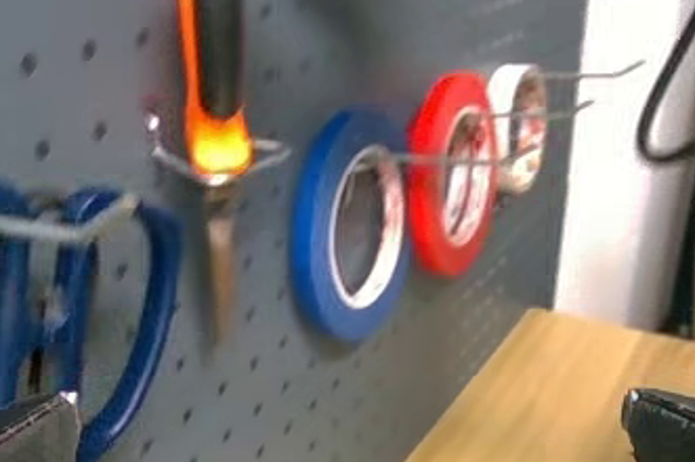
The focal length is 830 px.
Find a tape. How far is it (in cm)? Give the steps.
Pixel: (357, 141)
Edges: (349, 110), (349, 341)
Size in pixels = 341 − 110 = 231 px
Actual size ≈ 11.5 cm
Depth = focal length × actual size / size in pixels = 830 × 11.5 / 231 = 41.3 cm
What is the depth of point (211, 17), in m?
0.266
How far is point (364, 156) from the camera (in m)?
0.396
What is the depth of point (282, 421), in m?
0.406
